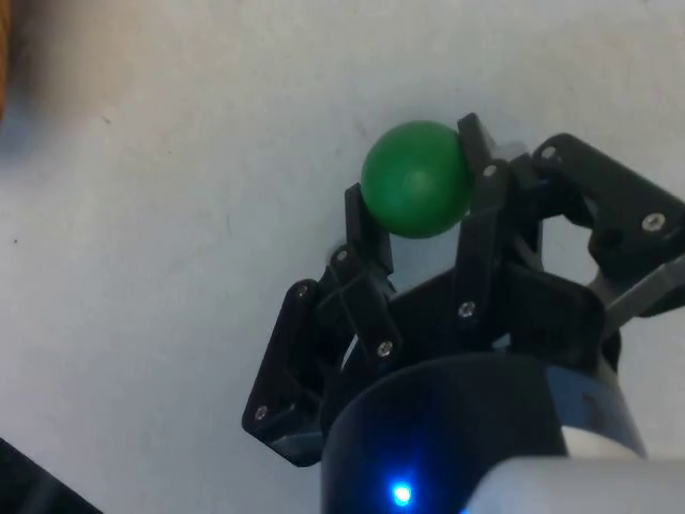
[INFO] Euclidean distance the spot at pixel 520,51 to the spot at pixel 230,497 (cm): 42
[INFO] range the spot at pixel 437,92 to the spot at pixel 528,144 (cm): 5
[INFO] measured depth of the spot at pixel 202,450 (cm): 51
[INFO] viewer distance to the spot at pixel 230,497 (cm): 55
[INFO] 3D dist the spot at pixel 202,450 to the spot at pixel 606,97 (cm): 38
[INFO] estimated depth of the spot at pixel 606,97 (cm): 30
